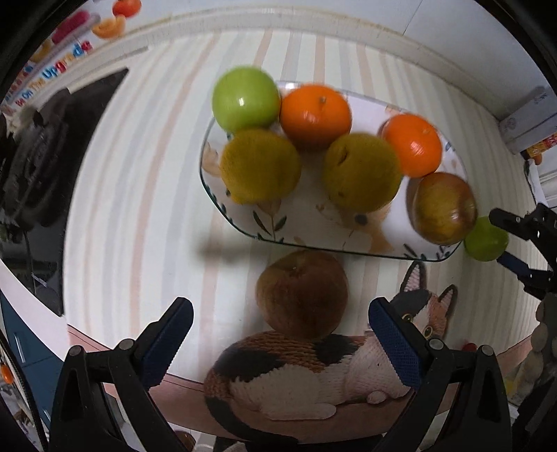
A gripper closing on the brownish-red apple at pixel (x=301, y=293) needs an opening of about 2.4 in.
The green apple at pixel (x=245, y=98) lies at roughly 5.1 in from the camera.
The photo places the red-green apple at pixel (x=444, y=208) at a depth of 5.1 in.
